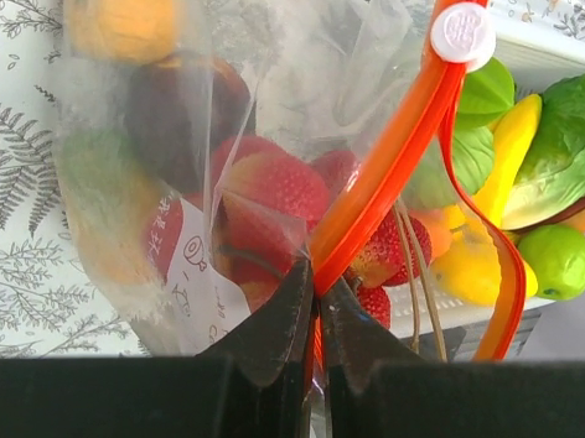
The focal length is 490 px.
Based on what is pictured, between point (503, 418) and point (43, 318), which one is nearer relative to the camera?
point (503, 418)

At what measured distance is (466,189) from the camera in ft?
1.198

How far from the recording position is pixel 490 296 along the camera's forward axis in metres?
0.438

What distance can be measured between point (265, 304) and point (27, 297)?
0.311m

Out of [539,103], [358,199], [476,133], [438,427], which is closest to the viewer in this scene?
[438,427]

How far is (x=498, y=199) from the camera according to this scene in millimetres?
445

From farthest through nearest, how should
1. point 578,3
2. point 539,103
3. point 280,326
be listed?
point 578,3
point 539,103
point 280,326

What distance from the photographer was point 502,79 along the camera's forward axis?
316 mm

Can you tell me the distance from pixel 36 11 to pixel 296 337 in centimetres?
27.4

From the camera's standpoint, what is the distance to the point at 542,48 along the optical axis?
1.096 feet

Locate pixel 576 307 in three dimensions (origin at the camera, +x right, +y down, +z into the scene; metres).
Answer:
(0.449, 0.140, 0.737)

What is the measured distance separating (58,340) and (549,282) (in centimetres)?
45.2

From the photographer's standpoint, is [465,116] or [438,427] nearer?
[438,427]

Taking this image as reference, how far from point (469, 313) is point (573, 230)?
15.0 cm

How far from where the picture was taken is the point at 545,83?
444 millimetres

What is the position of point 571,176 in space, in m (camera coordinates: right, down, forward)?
(0.255, -0.039, 0.427)

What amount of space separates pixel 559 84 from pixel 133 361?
48.5 centimetres

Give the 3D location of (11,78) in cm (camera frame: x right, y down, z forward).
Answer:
(-16.2, -8.1, 28.7)

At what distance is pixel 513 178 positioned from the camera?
0.442 m

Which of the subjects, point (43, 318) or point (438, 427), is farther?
point (43, 318)

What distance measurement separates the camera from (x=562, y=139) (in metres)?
0.406

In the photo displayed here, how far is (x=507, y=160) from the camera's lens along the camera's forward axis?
0.430 m

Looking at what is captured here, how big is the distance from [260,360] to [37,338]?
1.175ft
